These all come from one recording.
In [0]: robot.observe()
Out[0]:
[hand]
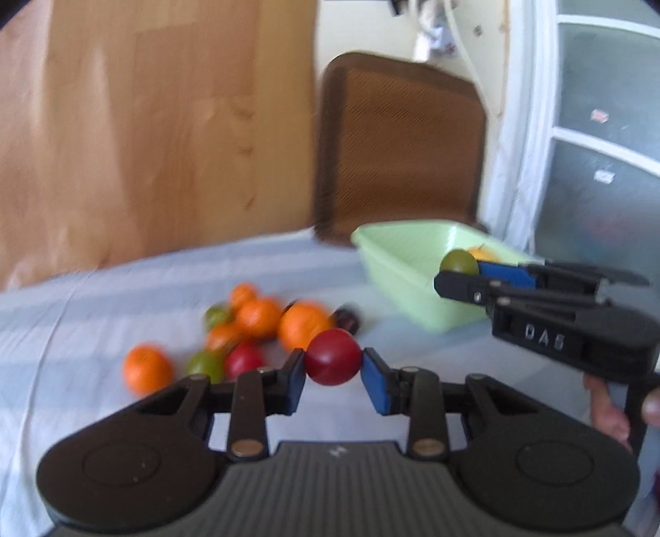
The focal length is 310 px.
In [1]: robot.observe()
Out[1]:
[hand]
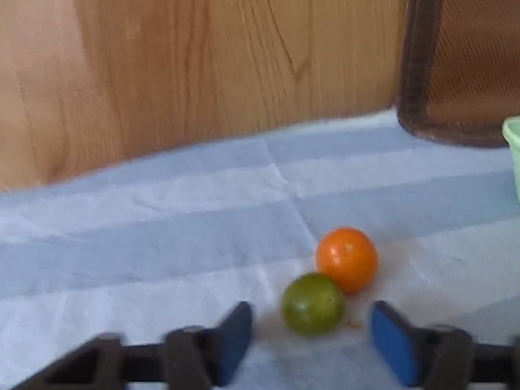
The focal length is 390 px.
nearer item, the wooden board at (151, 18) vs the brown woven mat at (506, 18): The wooden board
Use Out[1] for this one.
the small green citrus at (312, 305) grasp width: 3cm
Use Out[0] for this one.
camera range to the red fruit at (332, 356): 14cm
